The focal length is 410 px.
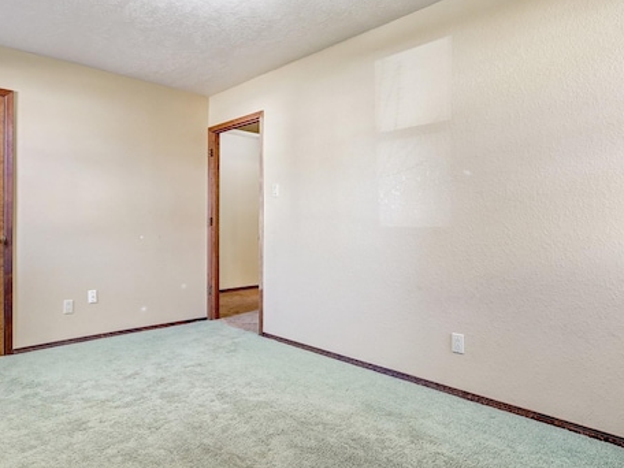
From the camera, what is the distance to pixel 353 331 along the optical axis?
128 inches

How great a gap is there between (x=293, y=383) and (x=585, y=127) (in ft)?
7.34

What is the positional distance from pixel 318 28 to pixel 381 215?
1457 millimetres

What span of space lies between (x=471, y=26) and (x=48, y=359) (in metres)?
3.86

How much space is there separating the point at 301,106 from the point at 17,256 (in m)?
2.76

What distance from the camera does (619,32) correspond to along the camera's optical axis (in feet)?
6.99

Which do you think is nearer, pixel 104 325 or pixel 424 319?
pixel 424 319

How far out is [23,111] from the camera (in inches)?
128

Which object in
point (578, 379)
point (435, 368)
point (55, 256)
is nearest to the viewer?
point (578, 379)

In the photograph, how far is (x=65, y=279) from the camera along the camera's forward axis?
351 centimetres

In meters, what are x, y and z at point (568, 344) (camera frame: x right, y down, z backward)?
(1.34, 0.58, -2.28)

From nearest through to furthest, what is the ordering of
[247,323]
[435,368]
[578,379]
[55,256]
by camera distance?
1. [578,379]
2. [435,368]
3. [55,256]
4. [247,323]

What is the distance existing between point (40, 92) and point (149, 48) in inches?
42.2

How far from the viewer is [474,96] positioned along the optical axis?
2.60m

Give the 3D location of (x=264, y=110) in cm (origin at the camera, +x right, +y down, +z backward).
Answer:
(-48, -122, -397)

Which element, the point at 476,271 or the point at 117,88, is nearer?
the point at 476,271

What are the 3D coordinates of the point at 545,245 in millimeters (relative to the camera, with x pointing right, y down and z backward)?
(1263, 63, -2355)

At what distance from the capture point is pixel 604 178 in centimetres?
218

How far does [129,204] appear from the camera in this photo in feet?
13.0

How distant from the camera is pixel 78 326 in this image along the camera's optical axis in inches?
142

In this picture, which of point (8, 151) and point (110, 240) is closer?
point (8, 151)

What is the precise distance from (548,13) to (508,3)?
239mm

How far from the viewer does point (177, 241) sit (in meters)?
4.36
